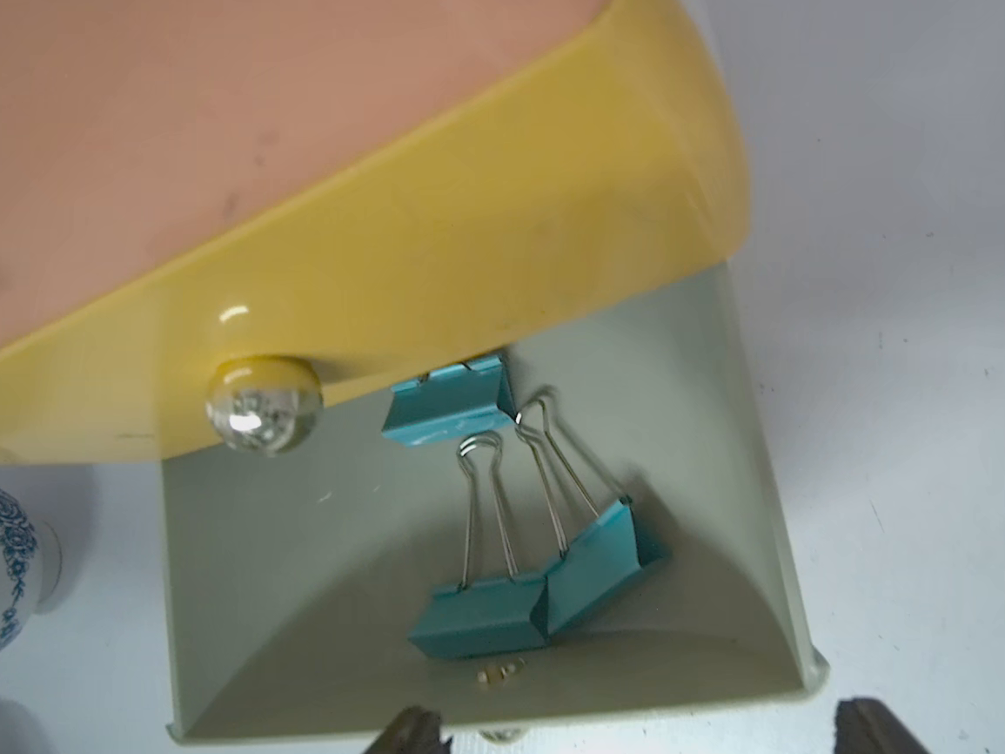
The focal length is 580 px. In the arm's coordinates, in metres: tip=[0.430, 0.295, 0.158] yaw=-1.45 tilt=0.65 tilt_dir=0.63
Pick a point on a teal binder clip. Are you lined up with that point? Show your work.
Teal binder clip: pixel (480, 618)
Going straight down, the gripper lands at: (718, 557)
Gap right in the picture ≈ -0.080 m
Gap up in the picture ≈ -0.019 m
Picture right, in the arm's axes = (cos(yaw), sin(yaw)) = (cos(-1.45), sin(-1.45)) = (0.121, -0.993)
Picture up, in the arm's axes = (-sin(yaw), cos(yaw)) = (0.993, 0.121)
Move = gap right × picture right + gap up × picture up = -0.080 × (0.121, -0.993) + (-0.019) × (0.993, 0.121) = (-0.029, 0.077) m
New position = tip + move = (0.430, 0.295) + (-0.029, 0.077) = (0.401, 0.372) m
Distance to move = √((-0.029)² + 0.077²) = 0.082 m
Lined up (within 0.02 m)? 0.082 ≥ 0.02, so no
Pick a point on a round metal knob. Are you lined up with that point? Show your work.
Round metal knob: pixel (265, 404)
Going straight down, the gripper lands at: (718, 557)
Gap right in the picture ≈ -0.069 m
Gap up in the picture ≈ 0.048 m
Picture right, in the arm's axes = (cos(yaw), sin(yaw)) = (cos(-1.45), sin(-1.45)) = (0.121, -0.993)
Picture up, in the arm's axes = (-sin(yaw), cos(yaw)) = (0.993, 0.121)
Move = gap right × picture right + gap up × picture up = -0.069 × (0.121, -0.993) + 0.048 × (0.993, 0.121) = (0.039, 0.074) m
New position = tip + move = (0.430, 0.295) + (0.039, 0.074) = (0.469, 0.369) m
Distance to move = √(0.039² + 0.074²) = 0.084 m
Lined up (within 0.02 m)? 0.084 ≥ 0.02, so no
